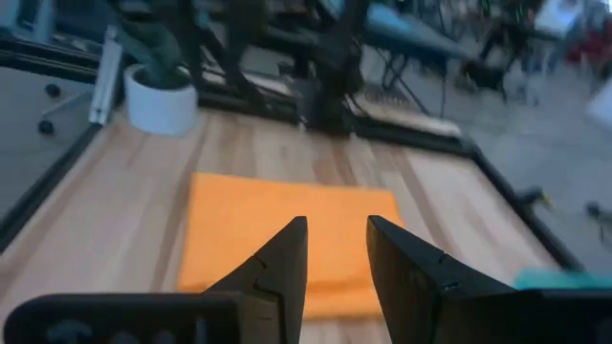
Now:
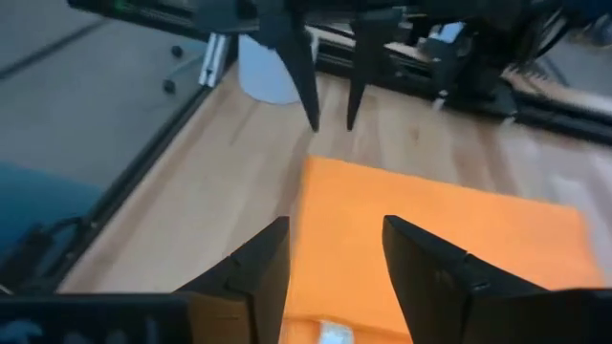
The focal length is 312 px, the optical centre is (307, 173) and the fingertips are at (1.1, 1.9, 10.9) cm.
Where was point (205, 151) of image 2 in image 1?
[101, 179]
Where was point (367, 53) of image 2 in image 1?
[239, 89]
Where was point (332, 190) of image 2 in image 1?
[216, 199]
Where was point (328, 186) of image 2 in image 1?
[213, 196]
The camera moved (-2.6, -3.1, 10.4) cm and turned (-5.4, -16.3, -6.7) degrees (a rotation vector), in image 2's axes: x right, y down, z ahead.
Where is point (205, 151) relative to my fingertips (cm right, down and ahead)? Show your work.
Match in image 1: (101, 179)
Lens distortion: small
Without the rotation = (101, 179) rotated by (5.4, 16.3, 6.7) degrees = (212, 134)
Disparity in y = 134 - 151 = -17 px
Pixels from centre = 134 - 173 = -39 px
Depth = (focal length · move down - pixels from centre · move ahead) / disparity = (312 · (-3.1) - (-39) · 10.4) / (-17) = (-967.2 - (-405.6)) / (-17) = -561.6 / (-17) = 33.0 cm
Right of the camera = (x - centre x) · depth / focal length = (205 - 307) · 33.0 / 312 = -10.8 cm
Down from the camera = (y - centre y) · depth / focal length = (151 - 173) · 33.0 / 312 = -2.3 cm
Offset = (right, down, depth) - fingertips = (-10.8, -2.3, 33.0) - (1.1, 1.9, 10.9) = (-11.9, -4.2, 22.1) cm
Between the fingers? no
